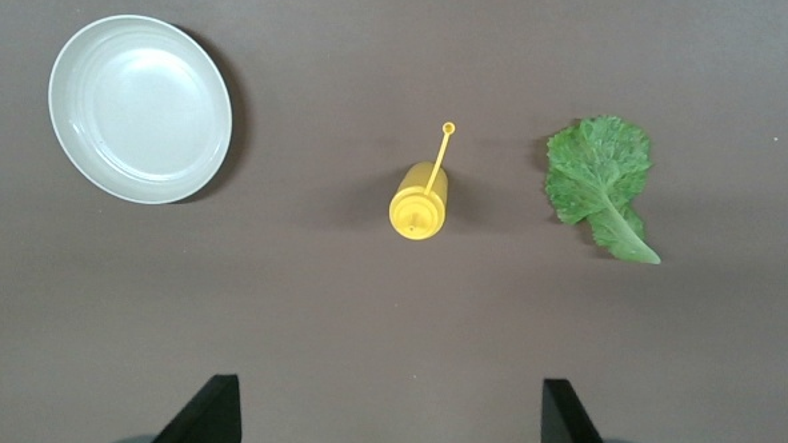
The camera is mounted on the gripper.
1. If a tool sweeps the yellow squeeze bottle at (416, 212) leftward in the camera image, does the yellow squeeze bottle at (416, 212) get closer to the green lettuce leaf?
No
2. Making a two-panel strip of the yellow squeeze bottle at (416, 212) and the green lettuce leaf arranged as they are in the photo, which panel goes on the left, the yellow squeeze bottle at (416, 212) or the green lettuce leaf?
The yellow squeeze bottle
